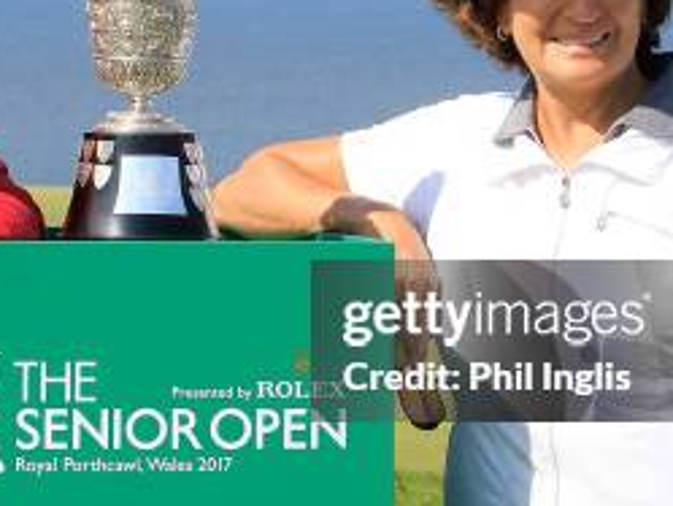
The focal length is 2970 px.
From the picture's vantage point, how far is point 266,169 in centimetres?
440

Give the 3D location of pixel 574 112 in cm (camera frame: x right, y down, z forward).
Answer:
(34, -20, 423)

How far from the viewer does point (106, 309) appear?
4.00 meters

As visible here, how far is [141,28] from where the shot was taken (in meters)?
4.14

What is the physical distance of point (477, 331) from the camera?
4247 mm

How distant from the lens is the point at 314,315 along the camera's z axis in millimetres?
4026

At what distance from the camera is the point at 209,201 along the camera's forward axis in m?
4.22

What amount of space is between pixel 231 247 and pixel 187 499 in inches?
13.9

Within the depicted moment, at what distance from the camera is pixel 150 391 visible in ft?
13.1

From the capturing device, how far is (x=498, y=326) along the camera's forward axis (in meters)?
4.25

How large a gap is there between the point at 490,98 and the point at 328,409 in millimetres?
603

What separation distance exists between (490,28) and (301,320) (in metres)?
0.59

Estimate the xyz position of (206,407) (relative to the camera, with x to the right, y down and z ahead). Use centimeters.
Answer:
(-18, 21, 402)

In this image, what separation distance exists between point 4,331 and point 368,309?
498 millimetres

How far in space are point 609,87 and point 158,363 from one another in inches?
29.9

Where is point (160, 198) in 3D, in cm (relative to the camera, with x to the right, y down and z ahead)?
(-24, -7, 412)

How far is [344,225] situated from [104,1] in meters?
0.47

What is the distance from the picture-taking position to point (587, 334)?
4221 mm
